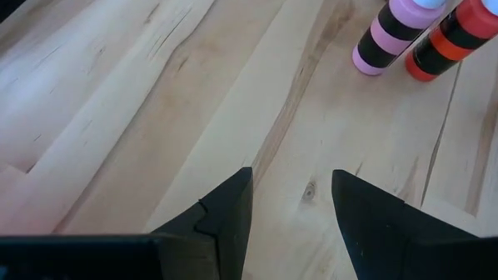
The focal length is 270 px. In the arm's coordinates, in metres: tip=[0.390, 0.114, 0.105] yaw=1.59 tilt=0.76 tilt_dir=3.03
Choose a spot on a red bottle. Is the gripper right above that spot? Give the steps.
Red bottle: pixel (457, 37)
Going straight down, the gripper lands at: (268, 209)
Offset right in the image: about 0.130 m
Offset up in the image: about 0.113 m
Image right, in the arm's axes = (cos(yaw), sin(yaw)) = (cos(1.59), sin(1.59)) = (-0.019, 1.000)
Image up, in the arm's axes = (-sin(yaw), cos(yaw)) = (-1.000, -0.019)
Move = offset right * image right + offset up * image up = 0.130 * (-0.019, 1.000) + 0.113 * (-1.000, -0.019) = (-0.115, 0.128) m
Goal = tip + move = (0.390, 0.114) + (-0.115, 0.128) = (0.275, 0.242) m
Length of the move = sqrt((-0.115)^2 + 0.128^2) = 0.172 m
Lined up (within 0.02 m)? 0.172 >= 0.02, so no
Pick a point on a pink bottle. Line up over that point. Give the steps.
Pink bottle: pixel (400, 23)
Going straight down, the gripper lands at: (268, 209)
Offset right in the image: about 0.081 m
Offset up in the image: about 0.111 m
Image right, in the arm's axes = (cos(yaw), sin(yaw)) = (cos(1.59), sin(1.59)) = (-0.019, 1.000)
Image up, in the arm's axes = (-sin(yaw), cos(yaw)) = (-1.000, -0.019)
Move = offset right * image right + offset up * image up = 0.081 * (-0.019, 1.000) + 0.111 * (-1.000, -0.019) = (-0.113, 0.079) m
Goal = tip + move = (0.390, 0.114) + (-0.113, 0.079) = (0.277, 0.193) m
Length of the move = sqrt((-0.113)^2 + 0.079^2) = 0.138 m
Already lined up (within 0.02 m)? 0.138 >= 0.02, so no
